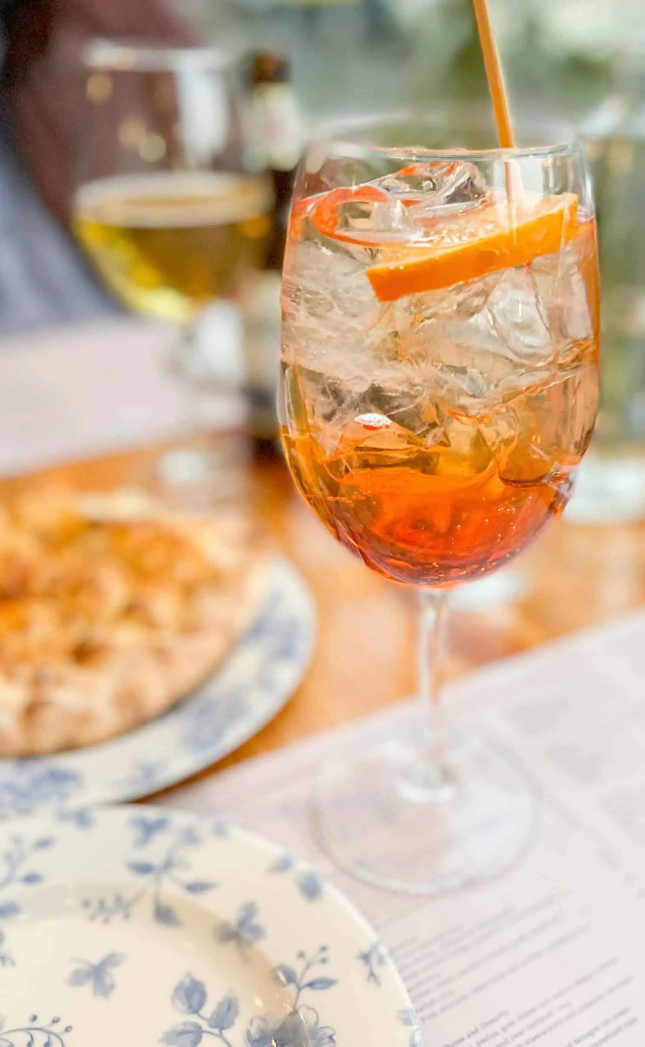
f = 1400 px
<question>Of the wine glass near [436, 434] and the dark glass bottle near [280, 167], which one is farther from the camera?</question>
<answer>dark glass bottle</answer>
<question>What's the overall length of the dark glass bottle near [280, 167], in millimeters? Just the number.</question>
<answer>199</answer>
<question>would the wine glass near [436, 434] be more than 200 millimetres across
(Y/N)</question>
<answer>N.</answer>
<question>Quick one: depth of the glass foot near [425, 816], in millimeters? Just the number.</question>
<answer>465</answer>
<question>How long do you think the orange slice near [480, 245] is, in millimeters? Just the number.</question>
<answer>57</answer>
